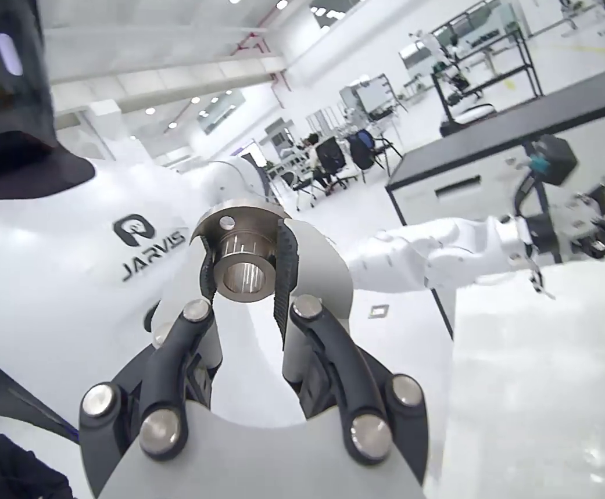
Taking 300mm as the threshold, is the bushing at [241, 264] beyond it from the camera?
no
depth from camera for the point at [77, 137]
3786mm
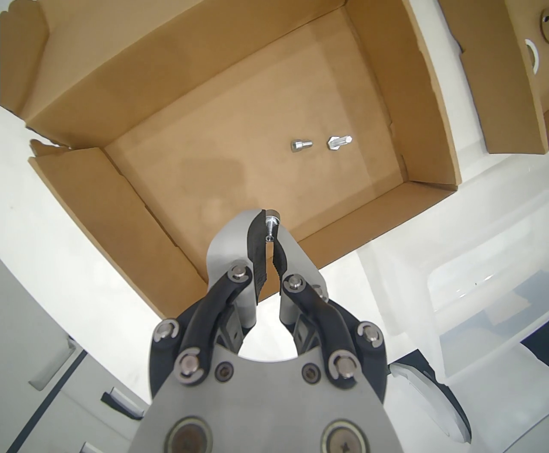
Taking 52mm as the threshold, is the small silver bolt at [271, 223] beyond it from the camera?
yes
depth from camera for the point at [460, 392]
346mm
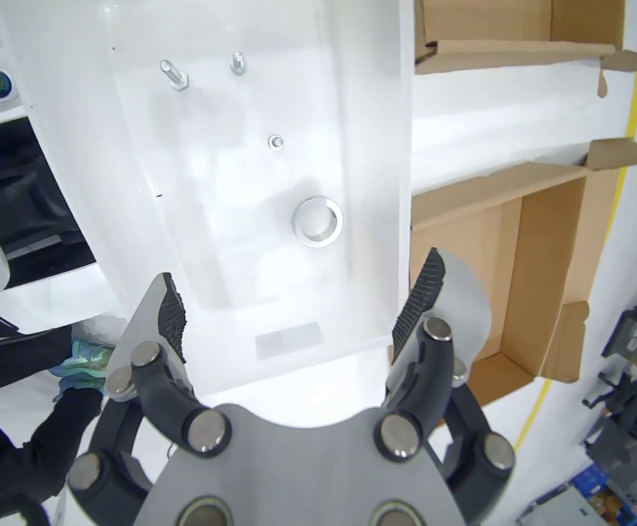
Taking 80mm as the threshold, is the point at [233, 37] beyond it from the camera?
yes
depth from camera for the point at [77, 296]
535mm
